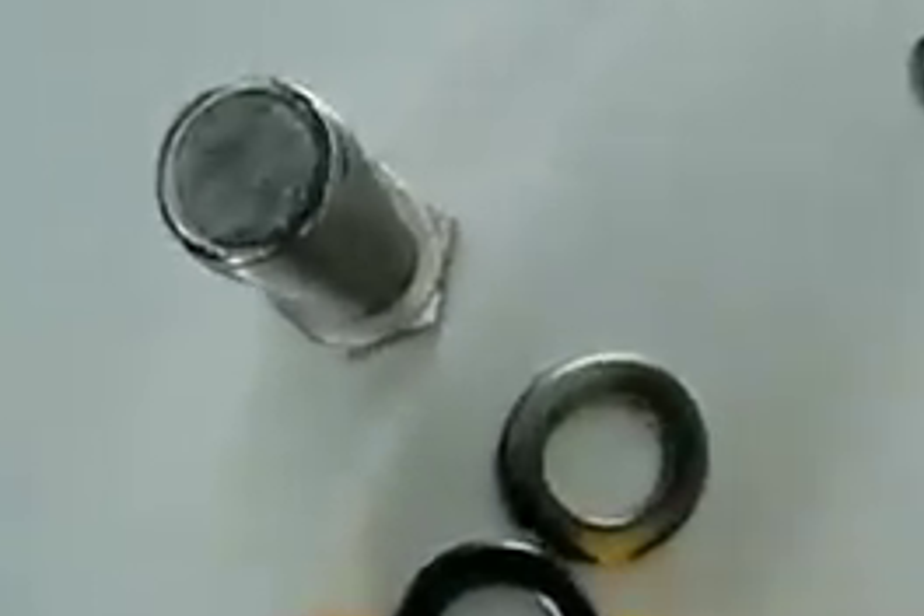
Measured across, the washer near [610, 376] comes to 4cm.
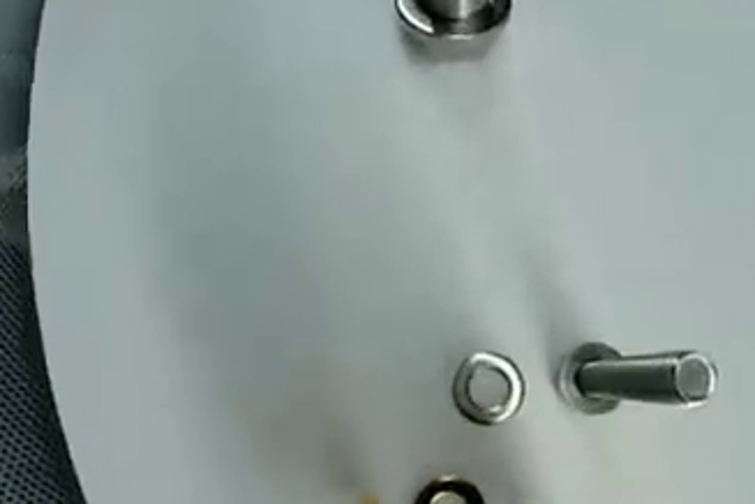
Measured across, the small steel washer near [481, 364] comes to 2cm.
